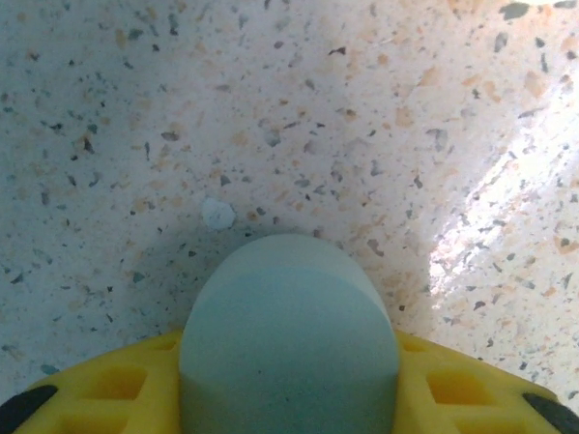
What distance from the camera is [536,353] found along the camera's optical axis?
9.4 cm

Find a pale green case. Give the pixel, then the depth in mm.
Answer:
(290,348), 61 mm

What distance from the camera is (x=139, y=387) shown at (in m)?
0.07

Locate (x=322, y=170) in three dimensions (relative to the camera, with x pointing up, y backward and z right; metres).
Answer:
(0.010, -0.082, 0.007)

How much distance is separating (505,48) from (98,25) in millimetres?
82

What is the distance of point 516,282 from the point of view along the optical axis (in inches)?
3.50

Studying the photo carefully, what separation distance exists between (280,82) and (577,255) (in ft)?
0.25

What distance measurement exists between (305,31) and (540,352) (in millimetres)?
94

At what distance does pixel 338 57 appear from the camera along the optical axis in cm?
7.5

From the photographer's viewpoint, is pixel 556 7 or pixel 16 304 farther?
pixel 16 304

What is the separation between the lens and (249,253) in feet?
0.24

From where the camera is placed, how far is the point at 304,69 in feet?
0.25

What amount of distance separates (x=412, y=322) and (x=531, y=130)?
0.05 m

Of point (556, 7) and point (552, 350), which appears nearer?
point (556, 7)

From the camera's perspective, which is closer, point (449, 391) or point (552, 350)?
point (449, 391)

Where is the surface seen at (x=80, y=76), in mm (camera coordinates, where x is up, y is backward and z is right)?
(30, -77, -44)

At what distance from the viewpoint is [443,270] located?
0.09 m

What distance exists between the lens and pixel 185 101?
7.8 centimetres
